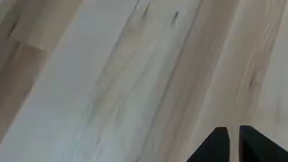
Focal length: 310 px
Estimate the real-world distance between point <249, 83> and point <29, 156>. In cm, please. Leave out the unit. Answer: 18.3
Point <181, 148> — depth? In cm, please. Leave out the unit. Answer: 24.0
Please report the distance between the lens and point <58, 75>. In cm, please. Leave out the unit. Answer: 26.5
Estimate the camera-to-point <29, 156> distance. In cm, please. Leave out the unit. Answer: 24.5
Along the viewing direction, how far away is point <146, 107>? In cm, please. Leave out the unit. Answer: 25.3
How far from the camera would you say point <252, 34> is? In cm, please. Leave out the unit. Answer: 27.0
